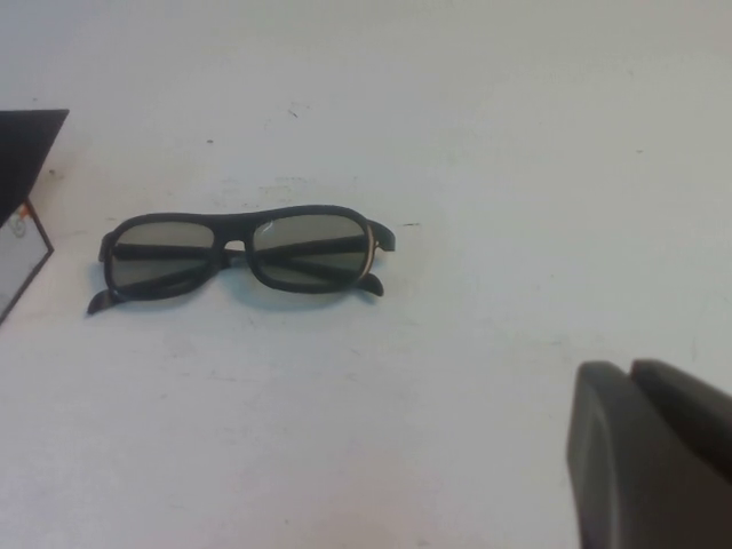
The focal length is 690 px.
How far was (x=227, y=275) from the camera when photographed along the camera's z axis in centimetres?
38.2

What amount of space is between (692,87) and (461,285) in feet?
0.850

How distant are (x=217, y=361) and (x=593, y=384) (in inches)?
9.61

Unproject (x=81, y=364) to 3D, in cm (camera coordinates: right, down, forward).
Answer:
(-13.6, 3.6, 33.7)

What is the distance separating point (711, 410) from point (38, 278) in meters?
0.376

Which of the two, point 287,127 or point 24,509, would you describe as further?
point 287,127

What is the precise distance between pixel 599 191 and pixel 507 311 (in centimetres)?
11.6

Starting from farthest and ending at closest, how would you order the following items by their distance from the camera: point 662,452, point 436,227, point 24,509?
point 436,227, point 24,509, point 662,452

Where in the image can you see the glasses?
[239,253]

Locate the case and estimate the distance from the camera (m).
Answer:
(26, 149), 0.386 m

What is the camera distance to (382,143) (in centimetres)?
46.6

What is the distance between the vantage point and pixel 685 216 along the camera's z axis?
38.2 cm

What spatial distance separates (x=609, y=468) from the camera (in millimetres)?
95

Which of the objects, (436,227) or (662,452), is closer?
(662,452)

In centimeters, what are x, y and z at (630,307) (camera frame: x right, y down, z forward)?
(12.9, 0.9, 33.6)

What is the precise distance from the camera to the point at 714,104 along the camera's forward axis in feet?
1.525

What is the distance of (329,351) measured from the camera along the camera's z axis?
1.081 ft

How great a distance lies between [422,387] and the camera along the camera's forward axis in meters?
0.310

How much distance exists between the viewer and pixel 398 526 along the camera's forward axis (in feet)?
0.866
